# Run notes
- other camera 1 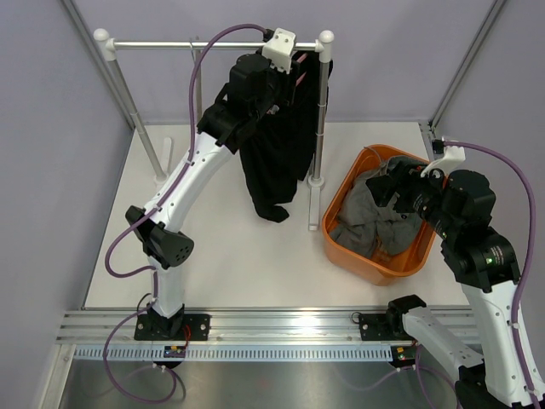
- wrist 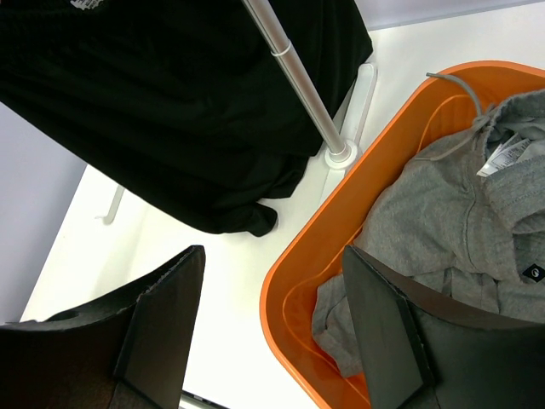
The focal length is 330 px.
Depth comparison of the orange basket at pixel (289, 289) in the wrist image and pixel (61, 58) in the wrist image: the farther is the orange basket at pixel (289, 289) in the wrist image.
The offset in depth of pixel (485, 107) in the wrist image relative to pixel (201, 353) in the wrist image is -16 cm.
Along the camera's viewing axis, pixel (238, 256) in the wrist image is 58 cm out.
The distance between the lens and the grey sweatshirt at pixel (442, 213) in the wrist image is 38 cm.
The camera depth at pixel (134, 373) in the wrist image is 8 cm.
